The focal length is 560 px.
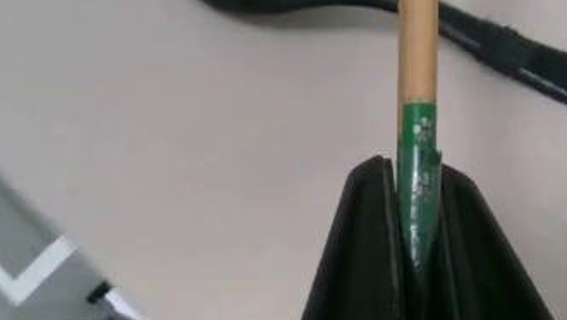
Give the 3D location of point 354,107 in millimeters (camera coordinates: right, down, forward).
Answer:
(29, -20, 217)

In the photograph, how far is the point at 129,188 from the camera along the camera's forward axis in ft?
0.698

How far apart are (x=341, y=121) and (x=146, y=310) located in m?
0.099

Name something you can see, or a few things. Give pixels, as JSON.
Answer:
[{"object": "chopstick", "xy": [418, 7]}]

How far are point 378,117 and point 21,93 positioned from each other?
13.2 centimetres

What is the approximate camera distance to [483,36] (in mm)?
203

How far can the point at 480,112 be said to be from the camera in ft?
0.709

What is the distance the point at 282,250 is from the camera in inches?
8.13

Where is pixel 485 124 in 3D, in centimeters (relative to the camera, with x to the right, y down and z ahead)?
(8.1, -1.4, 21.5)

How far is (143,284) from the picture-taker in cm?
20.5

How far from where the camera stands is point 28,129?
21.8cm

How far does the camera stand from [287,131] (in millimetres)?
216

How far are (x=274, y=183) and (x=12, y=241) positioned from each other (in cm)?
43.3

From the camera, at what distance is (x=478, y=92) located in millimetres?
218

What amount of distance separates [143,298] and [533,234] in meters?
0.147
